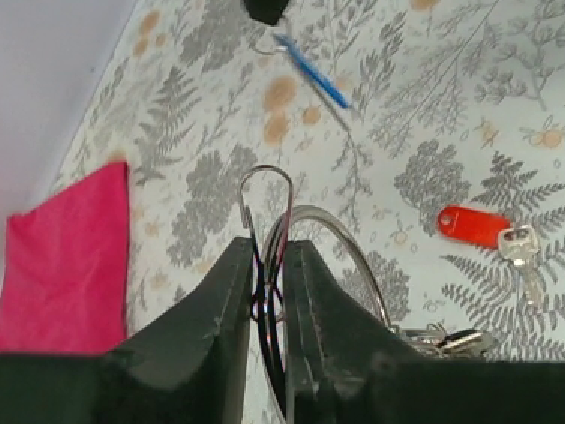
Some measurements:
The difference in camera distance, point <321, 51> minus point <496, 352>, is 0.191 m.
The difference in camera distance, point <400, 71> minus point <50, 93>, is -0.285 m.
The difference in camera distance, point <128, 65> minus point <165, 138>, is 0.115 m.
